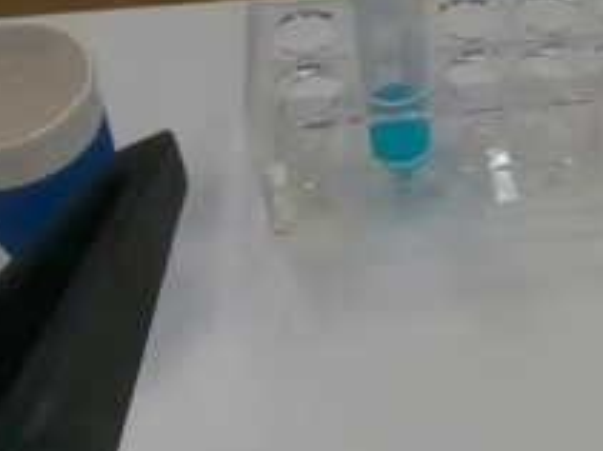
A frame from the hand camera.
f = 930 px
### Can you tell how far the point at [581, 266] is from the camera?
39.7 cm from the camera.

### What's the 3D distance the rack near [550, 155] to the point at [581, 266]?
5.9 cm

### does the camera sit more than 30 cm from the rack near [550, 155]
yes

### Compared with the point at [21, 201], is the point at [227, 104] closer to the camera?
no

### Q: distance between the point at [227, 104] and the point at [232, 41]?
It's about 4.8 cm.

